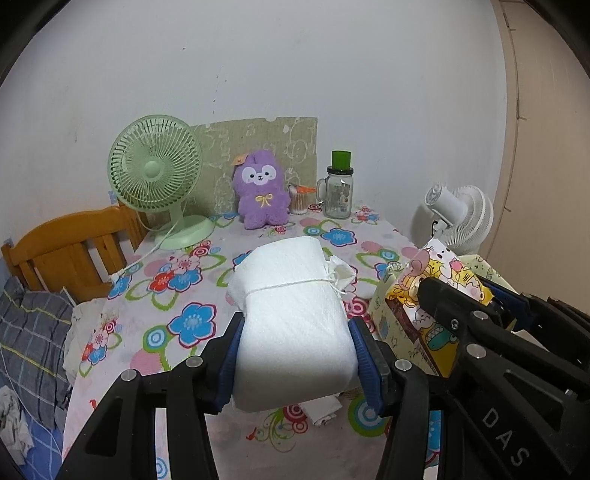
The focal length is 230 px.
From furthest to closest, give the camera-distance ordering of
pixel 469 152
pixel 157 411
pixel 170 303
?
pixel 469 152 > pixel 170 303 > pixel 157 411

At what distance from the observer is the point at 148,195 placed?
40.6 cm

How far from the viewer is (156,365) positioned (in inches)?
9.50

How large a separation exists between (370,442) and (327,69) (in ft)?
2.712

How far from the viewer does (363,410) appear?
0.644ft

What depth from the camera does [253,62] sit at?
0.505 m

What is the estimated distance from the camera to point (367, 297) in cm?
36.0

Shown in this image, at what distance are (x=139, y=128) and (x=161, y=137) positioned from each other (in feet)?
0.183

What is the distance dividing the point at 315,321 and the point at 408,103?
85.8cm

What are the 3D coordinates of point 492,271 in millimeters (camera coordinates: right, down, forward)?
(304, 41, 256)

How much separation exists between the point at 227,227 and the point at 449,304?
0.587 meters

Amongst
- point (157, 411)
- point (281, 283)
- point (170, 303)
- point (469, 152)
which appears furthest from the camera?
point (469, 152)

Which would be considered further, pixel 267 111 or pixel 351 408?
pixel 267 111

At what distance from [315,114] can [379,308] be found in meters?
0.580

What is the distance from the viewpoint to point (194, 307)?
34.7 centimetres

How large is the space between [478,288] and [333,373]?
8.5 centimetres

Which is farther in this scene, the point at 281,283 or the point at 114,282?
the point at 114,282

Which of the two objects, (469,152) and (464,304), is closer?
(464,304)

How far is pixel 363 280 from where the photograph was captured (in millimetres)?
401

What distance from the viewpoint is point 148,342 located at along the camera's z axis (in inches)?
10.79

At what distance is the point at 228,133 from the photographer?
592 mm

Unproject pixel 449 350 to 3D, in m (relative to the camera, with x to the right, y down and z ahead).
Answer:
(0.075, 0.051, 0.084)

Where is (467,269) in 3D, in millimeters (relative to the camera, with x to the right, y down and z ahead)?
(94, 14, 100)
